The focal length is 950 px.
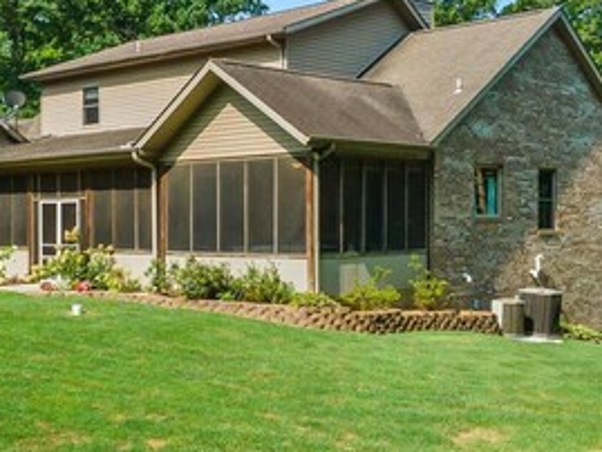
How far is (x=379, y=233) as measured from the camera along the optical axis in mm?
18210

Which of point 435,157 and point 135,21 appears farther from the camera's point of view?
point 135,21

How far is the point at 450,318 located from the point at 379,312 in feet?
6.08

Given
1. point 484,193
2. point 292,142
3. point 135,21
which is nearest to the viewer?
point 292,142

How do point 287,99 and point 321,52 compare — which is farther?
point 321,52

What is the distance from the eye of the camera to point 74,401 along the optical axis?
902cm

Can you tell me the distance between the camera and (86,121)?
26.7 metres

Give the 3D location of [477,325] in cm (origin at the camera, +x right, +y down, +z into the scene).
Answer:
(333, 190, 1841)

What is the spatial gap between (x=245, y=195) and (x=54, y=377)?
8.56 m

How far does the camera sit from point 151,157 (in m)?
19.8

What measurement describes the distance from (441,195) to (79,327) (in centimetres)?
875

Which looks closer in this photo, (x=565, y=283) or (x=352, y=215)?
(x=352, y=215)

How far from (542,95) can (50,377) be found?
1519 cm

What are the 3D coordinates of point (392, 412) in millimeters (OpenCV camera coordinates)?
(909, 1875, 9610)

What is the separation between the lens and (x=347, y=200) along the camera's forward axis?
17.6 m

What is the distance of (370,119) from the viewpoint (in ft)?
60.7

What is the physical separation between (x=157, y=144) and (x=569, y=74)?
32.5ft

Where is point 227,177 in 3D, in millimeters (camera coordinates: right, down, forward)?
(-1453, -938, 18508)

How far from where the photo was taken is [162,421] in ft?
27.8

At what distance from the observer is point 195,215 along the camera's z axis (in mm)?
19114

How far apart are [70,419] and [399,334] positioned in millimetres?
8824

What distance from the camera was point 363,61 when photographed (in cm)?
2404

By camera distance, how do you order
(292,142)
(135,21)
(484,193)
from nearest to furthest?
(292,142)
(484,193)
(135,21)
